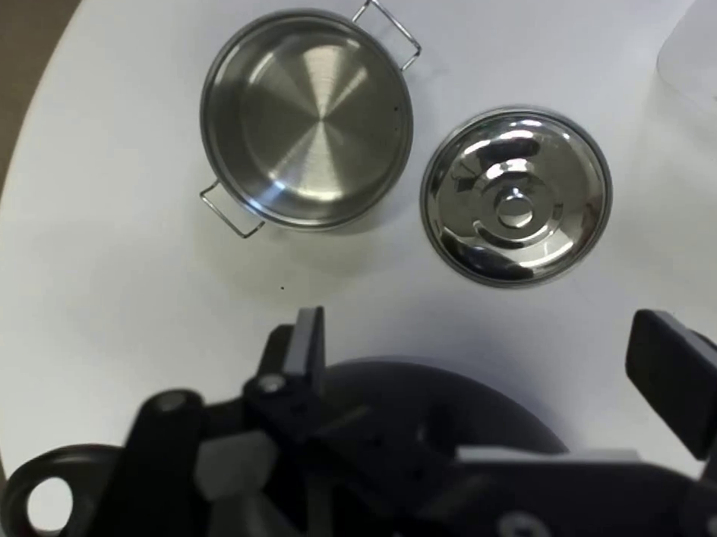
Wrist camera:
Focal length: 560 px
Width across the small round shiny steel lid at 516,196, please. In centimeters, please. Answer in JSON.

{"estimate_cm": 9.4}

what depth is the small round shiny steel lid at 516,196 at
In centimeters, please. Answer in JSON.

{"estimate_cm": 28.4}

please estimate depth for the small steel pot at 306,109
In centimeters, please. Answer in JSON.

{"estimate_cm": 29.0}

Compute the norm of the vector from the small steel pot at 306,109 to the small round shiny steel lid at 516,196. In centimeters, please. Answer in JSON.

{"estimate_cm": 11.7}

